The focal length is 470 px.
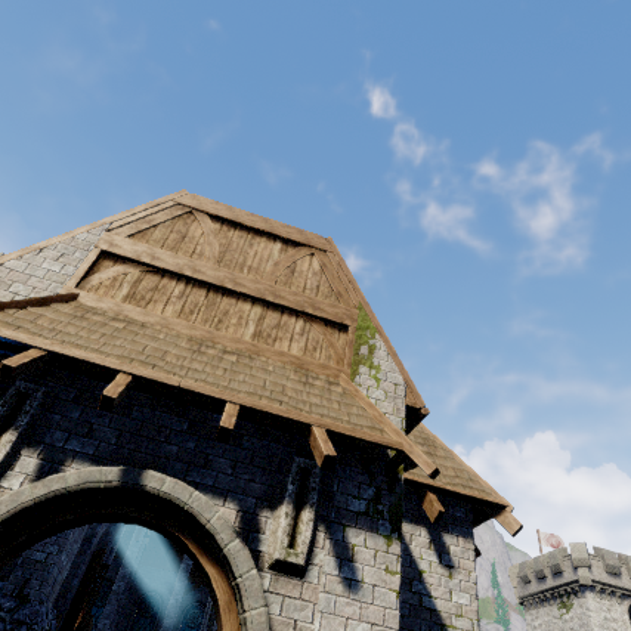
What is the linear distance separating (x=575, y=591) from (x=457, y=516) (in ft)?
149

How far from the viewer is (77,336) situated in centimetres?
612

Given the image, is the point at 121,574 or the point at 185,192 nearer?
the point at 185,192

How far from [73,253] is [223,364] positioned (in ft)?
10.2

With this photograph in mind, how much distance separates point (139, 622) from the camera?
1274 inches

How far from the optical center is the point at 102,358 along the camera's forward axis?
5.73 meters

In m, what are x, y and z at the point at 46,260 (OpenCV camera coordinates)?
(-4.08, -0.85, 7.23)

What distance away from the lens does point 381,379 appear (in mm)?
7633

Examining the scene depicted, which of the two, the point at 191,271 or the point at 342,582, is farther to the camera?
the point at 191,271

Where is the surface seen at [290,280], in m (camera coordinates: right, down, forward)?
(-0.45, -0.66, 8.49)

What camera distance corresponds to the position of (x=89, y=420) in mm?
6115

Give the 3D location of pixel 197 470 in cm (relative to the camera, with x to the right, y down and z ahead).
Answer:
(-147, 190, 612)

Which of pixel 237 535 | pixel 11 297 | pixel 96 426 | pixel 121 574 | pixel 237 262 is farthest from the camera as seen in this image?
pixel 121 574

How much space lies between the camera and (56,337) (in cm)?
593

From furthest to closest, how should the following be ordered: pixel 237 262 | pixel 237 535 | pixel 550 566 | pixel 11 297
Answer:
1. pixel 550 566
2. pixel 237 262
3. pixel 11 297
4. pixel 237 535

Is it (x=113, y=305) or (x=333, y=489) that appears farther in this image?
(x=113, y=305)

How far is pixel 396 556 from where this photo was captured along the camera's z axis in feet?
20.1

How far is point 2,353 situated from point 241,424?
10.5 ft

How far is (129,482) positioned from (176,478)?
1.94ft

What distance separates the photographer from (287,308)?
26.3ft

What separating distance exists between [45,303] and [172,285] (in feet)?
5.95

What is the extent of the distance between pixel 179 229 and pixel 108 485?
4.51 meters

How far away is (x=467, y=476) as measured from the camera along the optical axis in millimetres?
10285
